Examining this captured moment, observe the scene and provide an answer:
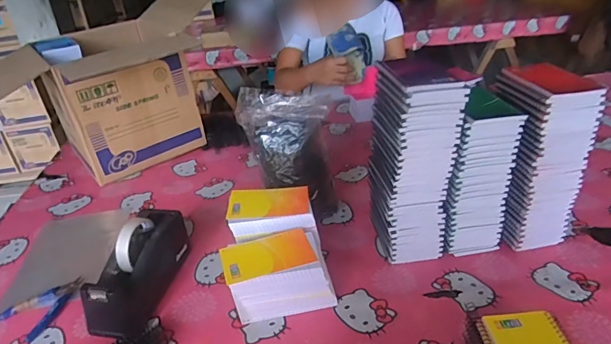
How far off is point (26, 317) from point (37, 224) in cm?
29.4

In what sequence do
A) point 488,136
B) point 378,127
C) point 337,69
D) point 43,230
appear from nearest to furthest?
point 488,136 → point 378,127 → point 43,230 → point 337,69

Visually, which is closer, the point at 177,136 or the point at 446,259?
the point at 446,259

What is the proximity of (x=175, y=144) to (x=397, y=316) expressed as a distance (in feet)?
2.366

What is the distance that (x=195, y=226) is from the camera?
0.855m

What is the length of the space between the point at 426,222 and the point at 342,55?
614 millimetres

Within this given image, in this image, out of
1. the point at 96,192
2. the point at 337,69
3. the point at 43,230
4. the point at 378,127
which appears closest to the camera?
the point at 378,127

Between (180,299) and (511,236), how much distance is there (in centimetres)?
56.8

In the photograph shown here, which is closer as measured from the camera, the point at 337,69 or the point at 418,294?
the point at 418,294

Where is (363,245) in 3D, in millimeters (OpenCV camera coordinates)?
(106, 133, 770)

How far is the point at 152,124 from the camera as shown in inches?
40.56

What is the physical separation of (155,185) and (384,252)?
563 mm

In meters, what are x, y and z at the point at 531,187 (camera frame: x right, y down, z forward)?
(0.359, 0.025, 0.670)

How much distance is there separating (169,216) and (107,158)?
378 millimetres

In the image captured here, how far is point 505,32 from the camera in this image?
2.501 metres

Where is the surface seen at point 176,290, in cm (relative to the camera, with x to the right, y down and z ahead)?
(-21.4, 19.5, 69.7)

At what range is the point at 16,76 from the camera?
2.830 feet

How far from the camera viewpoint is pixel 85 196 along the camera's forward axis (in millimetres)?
979

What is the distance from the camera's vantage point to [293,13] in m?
1.429

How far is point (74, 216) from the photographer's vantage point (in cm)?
91.1

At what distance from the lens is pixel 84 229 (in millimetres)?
867

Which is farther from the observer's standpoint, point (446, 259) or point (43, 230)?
point (43, 230)

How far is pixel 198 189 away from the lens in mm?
974
